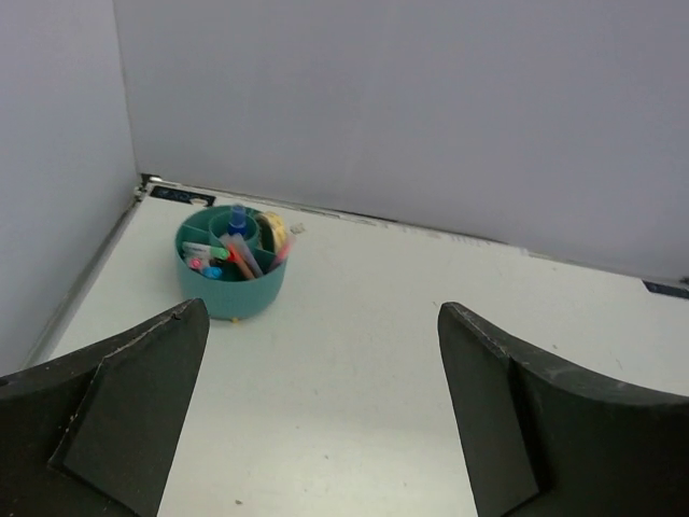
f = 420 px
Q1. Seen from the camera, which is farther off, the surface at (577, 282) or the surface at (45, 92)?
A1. surface at (577, 282)

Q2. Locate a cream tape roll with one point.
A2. (271, 228)

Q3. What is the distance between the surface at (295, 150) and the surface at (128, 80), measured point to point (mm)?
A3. 281

